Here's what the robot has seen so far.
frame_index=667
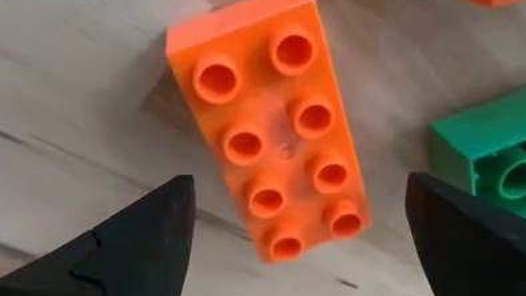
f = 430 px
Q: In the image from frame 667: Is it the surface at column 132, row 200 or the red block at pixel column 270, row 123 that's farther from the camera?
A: The surface at column 132, row 200.
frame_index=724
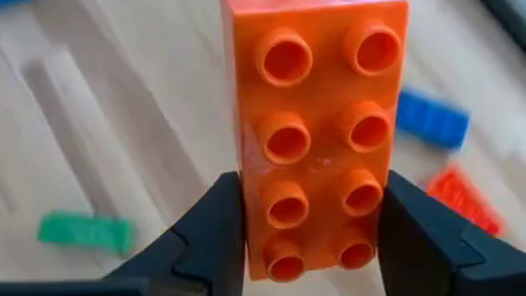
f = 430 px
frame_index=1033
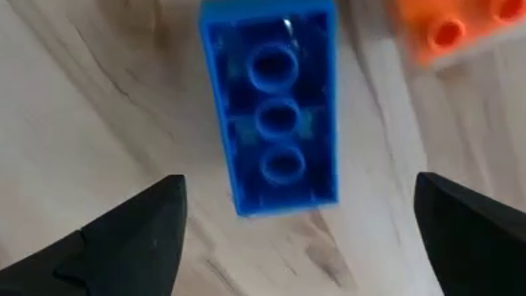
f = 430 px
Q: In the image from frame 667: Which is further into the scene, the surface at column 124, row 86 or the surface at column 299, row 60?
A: The surface at column 124, row 86.
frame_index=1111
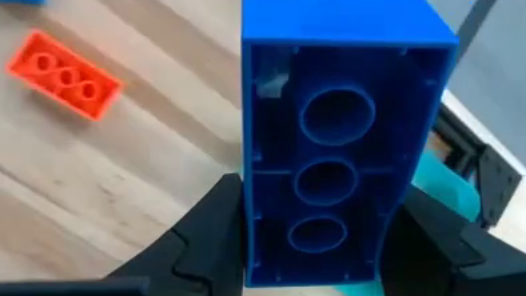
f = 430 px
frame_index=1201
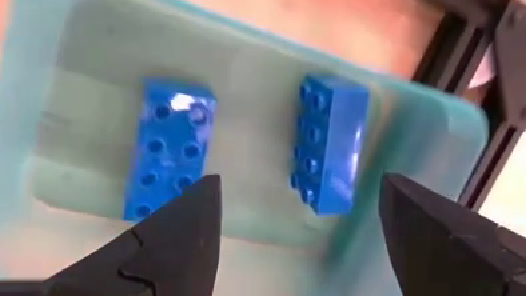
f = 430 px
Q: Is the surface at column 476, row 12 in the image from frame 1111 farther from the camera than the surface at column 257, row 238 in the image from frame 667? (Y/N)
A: Y.
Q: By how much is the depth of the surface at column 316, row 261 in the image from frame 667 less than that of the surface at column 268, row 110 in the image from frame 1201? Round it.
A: 7 centimetres.
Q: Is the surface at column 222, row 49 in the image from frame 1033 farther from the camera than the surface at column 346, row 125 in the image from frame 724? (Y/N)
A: Y.
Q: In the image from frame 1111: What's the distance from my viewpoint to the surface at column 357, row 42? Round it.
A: 6 centimetres.
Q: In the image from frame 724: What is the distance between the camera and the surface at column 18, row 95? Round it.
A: 37 centimetres.
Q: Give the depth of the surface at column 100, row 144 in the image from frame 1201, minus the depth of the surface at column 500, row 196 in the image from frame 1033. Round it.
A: 4 centimetres.
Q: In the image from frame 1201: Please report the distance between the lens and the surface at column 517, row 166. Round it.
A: 30 centimetres.
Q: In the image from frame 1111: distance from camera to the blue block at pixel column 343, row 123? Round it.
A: 7 centimetres.
